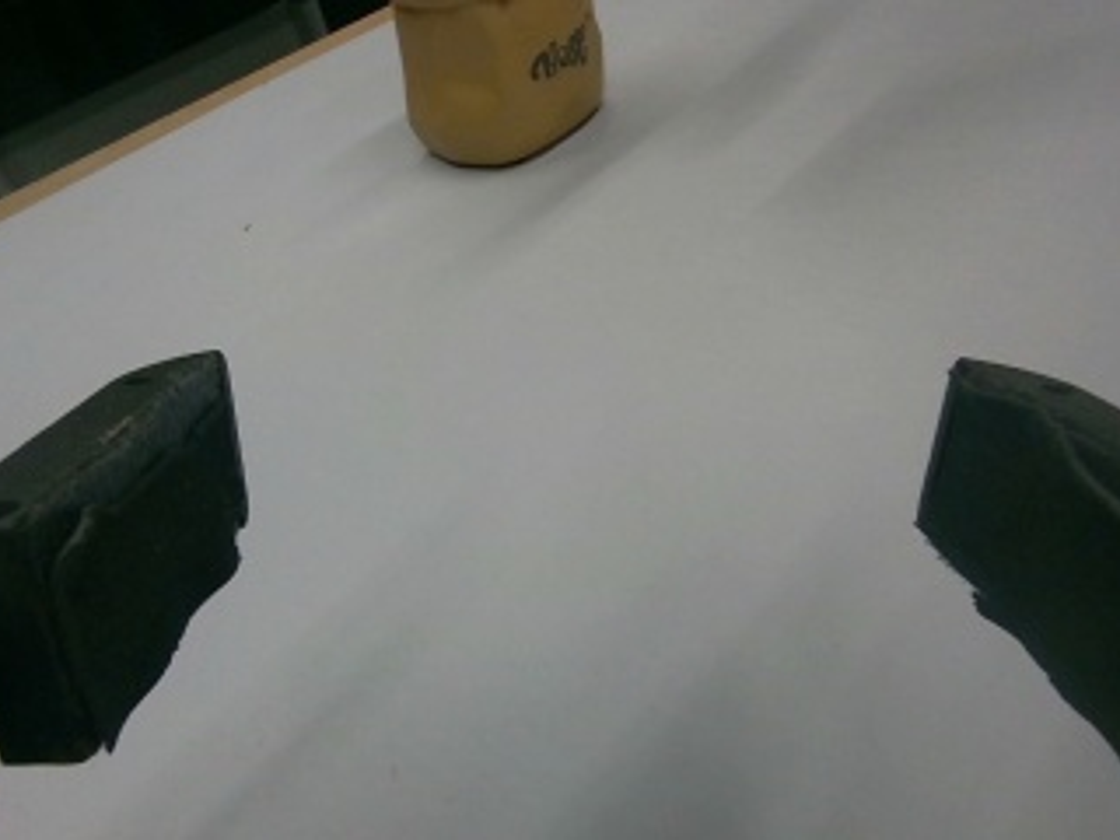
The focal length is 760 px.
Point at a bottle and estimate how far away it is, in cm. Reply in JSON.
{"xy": [505, 64], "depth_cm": 27.4}
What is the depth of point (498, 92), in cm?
28.0
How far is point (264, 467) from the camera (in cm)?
20.5
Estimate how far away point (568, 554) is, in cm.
16.6
